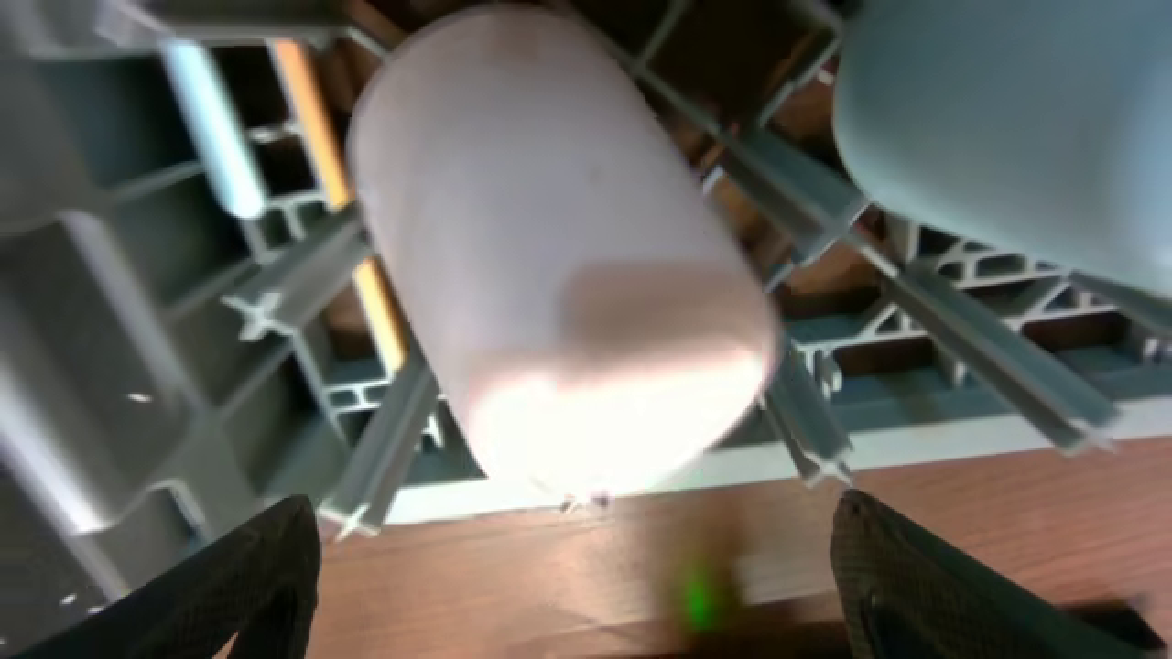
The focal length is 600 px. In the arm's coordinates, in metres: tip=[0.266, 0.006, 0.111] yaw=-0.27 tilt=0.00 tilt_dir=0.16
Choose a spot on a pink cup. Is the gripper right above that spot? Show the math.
Pink cup: at (548, 275)
Going straight down, the gripper lands at: (582, 279)
Error right in the picture ≈ -0.005 m
Error up in the picture ≈ 0.040 m
Picture right, in the arm's axes = (cos(yaw), sin(yaw)) = (cos(-0.27), sin(-0.27)) = (0.964, -0.267)
Picture up, in the arm's axes = (-sin(yaw), cos(yaw)) = (0.267, 0.964)
Move = error right · picture right + error up · picture up = -0.005 · (0.964, -0.267) + 0.040 · (0.267, 0.964) = (0.006, 0.040) m
New position = tip + move = (0.266, 0.006) + (0.006, 0.040) = (0.272, 0.046) m
Length of the move = √(0.006² + 0.040²) = 0.040 m
Lined up (within 0.02 m)? 0.040 ≥ 0.02, so no
